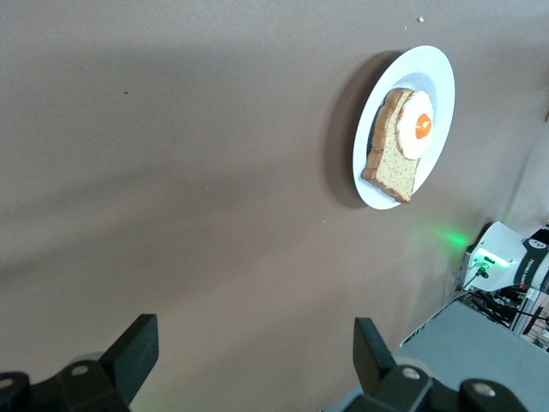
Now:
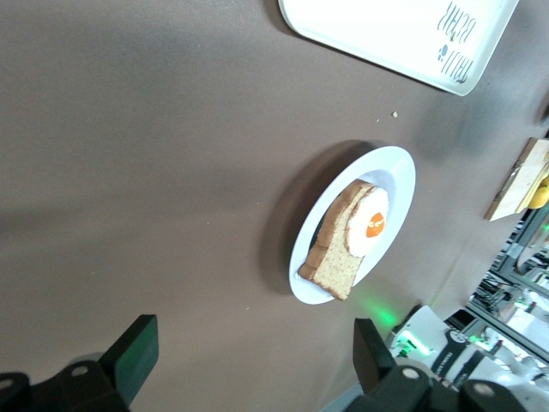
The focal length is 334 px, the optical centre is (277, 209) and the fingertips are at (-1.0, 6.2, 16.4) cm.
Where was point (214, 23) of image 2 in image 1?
out of view
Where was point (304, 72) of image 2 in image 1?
out of view
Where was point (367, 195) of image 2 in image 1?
[409, 98]
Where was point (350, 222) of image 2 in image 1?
[398, 126]
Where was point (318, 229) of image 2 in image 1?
[370, 137]
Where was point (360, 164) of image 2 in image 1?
[395, 68]
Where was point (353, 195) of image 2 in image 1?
[396, 100]
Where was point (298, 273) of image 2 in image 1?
[362, 176]
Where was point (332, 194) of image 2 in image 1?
[375, 101]
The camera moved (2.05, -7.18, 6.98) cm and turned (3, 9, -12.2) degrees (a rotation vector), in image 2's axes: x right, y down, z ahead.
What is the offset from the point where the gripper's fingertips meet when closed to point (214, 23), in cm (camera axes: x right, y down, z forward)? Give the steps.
Match in image 1: out of view, so can't triangulate
Estimated depth ~ 21.7 cm
Right of the camera ~ -4.2 cm
Down from the camera ~ -12.2 cm
Offset = (right, down, depth) - fingertips = (-4.2, -12.2, 21.7) - (-1.0, 6.2, 16.4) = (-3.2, -18.4, 5.3) cm
Would the fingertips close on that exact spot? no
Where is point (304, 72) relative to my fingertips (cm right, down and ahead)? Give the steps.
Match in image 1: out of view, so can't triangulate
Estimated depth ~ 28.3 cm
Right of the camera = (x - centre x) * depth / focal length = (304 - 277) * 28.3 / 334 = 2.3 cm
Down from the camera = (y - centre y) * depth / focal length = (72 - 209) * 28.3 / 334 = -11.6 cm
Offset = (right, down, depth) - fingertips = (2.3, -11.6, 28.3) - (-1.0, 6.2, 16.4) = (3.3, -17.8, 11.9) cm
Would the fingertips close on that exact spot? no
